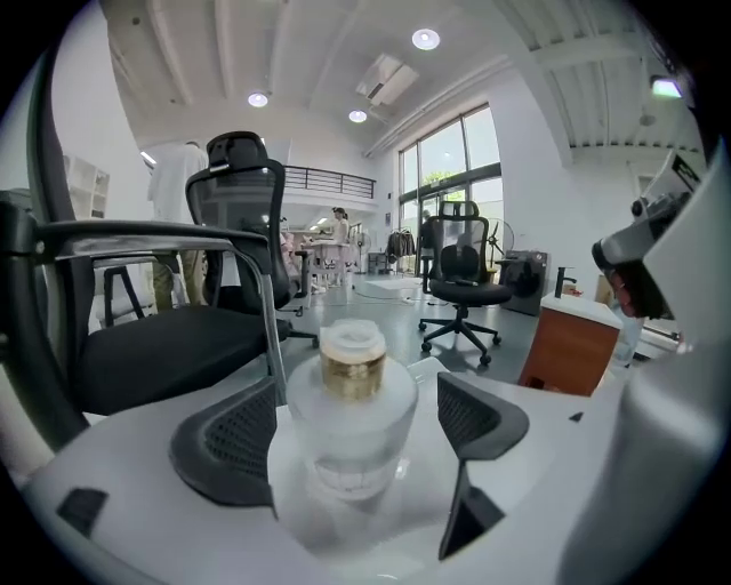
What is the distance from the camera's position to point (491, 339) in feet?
4.04

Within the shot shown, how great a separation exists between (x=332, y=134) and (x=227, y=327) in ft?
22.47

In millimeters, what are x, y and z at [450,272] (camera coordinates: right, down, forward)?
(729, -167, 1314)

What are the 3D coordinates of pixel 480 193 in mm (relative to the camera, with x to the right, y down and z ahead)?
(2501, -2095, 2916)

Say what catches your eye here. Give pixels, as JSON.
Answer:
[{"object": "gold neck band", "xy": [353, 378]}]

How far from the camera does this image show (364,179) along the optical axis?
18.098 ft

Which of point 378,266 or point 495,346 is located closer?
point 495,346

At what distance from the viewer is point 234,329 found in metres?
0.36

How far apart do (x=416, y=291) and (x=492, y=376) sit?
2.23 m

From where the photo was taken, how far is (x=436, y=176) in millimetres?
3805

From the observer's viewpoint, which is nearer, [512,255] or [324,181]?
[512,255]

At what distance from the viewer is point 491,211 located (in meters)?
2.77

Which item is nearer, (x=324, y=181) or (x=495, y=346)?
(x=495, y=346)

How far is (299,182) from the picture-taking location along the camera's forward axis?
15.458ft

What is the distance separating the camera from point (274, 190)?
581 mm

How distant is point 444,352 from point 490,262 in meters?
2.43

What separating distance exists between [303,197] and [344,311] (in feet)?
15.32

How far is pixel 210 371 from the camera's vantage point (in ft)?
0.72
